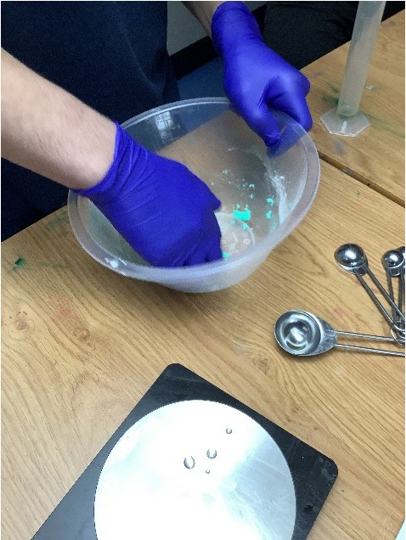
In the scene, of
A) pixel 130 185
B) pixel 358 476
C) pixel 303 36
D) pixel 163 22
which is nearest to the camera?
pixel 358 476

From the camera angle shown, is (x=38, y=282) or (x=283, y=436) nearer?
(x=283, y=436)

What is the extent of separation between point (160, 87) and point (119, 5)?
14 cm

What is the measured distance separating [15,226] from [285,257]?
1.62 feet

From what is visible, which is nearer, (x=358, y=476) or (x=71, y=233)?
(x=358, y=476)

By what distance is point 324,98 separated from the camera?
76cm

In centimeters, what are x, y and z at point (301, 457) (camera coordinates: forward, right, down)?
(45, 9, 17)

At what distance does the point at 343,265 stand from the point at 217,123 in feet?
0.88

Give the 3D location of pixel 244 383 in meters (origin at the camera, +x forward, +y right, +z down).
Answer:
(0.50, 0.04, 0.12)

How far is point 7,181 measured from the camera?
0.76 metres

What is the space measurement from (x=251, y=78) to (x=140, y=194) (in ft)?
0.75

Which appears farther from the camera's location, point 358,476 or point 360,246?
point 360,246

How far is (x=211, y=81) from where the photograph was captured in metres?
1.78

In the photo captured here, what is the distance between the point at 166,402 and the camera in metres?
0.49

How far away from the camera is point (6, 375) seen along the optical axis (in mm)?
517

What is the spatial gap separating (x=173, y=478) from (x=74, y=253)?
0.30 metres

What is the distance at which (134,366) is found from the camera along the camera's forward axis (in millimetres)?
519

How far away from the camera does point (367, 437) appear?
46cm

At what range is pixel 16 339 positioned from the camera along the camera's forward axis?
0.54 meters

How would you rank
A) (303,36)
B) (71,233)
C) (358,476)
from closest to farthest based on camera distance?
(358,476), (71,233), (303,36)

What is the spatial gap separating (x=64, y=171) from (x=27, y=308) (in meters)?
0.18

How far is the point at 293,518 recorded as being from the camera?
1.38ft

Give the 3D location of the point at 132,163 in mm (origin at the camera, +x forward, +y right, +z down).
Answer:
(523, -77, -115)
